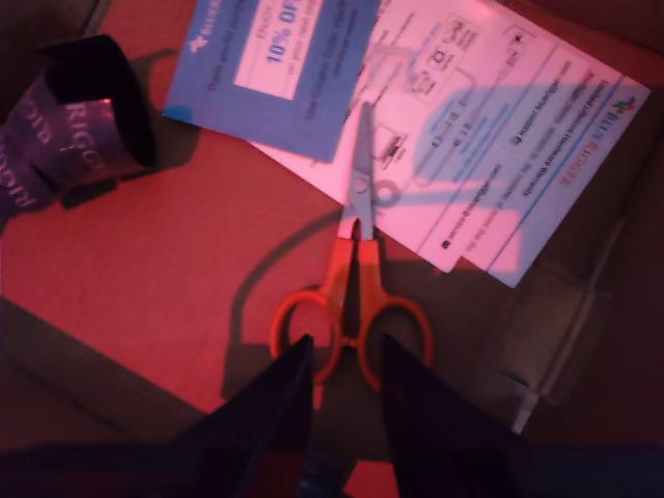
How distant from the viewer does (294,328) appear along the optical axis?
16.8 centimetres

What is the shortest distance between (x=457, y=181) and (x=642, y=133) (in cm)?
6.3

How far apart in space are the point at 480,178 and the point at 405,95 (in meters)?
0.040

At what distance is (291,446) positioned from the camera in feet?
0.326

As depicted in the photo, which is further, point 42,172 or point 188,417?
point 188,417

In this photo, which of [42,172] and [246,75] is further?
[246,75]

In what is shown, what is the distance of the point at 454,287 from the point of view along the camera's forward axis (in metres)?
0.163

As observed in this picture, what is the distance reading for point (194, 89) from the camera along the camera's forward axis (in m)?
0.174

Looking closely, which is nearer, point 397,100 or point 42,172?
point 42,172

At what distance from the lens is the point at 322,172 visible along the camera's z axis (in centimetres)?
17.0

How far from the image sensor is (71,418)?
16.6 cm

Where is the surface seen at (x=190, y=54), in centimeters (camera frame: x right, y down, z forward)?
(-5.4, -7.2, 17.5)

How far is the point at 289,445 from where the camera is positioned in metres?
0.099

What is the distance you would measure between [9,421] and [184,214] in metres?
0.086

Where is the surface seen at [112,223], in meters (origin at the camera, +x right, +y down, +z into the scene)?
(-0.084, -0.010, 0.177)

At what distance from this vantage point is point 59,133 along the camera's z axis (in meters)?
0.142

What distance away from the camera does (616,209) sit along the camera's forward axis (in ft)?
0.521

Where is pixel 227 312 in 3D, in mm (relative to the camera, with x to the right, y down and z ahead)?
(-40, 23, 171)

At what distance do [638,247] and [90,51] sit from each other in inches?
7.21

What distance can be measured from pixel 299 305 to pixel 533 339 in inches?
3.17

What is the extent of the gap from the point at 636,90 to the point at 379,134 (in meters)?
0.088
